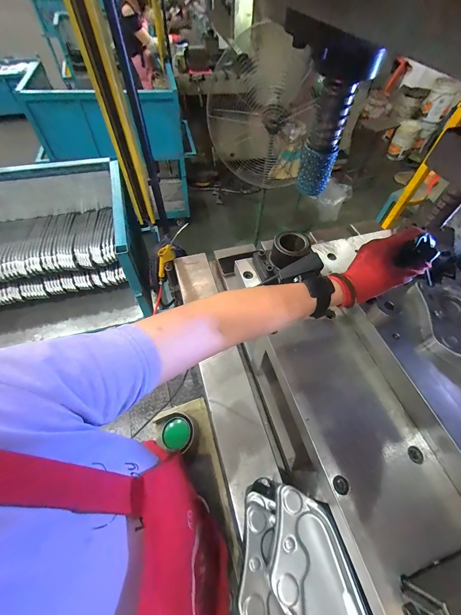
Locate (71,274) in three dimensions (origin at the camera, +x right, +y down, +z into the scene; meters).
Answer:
(-0.649, -0.135, 1.013)

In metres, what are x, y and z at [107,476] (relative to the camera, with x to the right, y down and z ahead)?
(-0.091, 0.126, 0.184)

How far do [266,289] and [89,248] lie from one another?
0.921 m

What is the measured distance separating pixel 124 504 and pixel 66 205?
133.2 centimetres

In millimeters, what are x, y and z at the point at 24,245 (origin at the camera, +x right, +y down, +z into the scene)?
(-802, -242, 967)

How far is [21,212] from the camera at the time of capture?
3.565 feet

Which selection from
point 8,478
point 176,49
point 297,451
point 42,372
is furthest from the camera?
point 176,49

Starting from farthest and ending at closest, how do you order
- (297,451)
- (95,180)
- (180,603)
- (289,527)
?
(95,180), (297,451), (289,527), (180,603)

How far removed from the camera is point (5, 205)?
40.82 inches

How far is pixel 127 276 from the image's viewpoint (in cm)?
112.4

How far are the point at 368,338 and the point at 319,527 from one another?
30.5 centimetres

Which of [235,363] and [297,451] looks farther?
[235,363]

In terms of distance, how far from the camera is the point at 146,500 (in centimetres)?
20.7

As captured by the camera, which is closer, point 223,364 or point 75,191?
point 223,364

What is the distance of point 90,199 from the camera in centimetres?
117.4

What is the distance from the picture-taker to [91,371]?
0.198 metres

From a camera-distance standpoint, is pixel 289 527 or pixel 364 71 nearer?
pixel 364 71

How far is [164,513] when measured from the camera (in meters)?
0.216

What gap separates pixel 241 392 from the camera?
60.6 centimetres

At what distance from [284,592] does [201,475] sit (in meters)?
0.237

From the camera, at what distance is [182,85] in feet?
6.523

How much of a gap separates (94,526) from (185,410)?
1.448 ft

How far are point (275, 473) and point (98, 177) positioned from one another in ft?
4.081
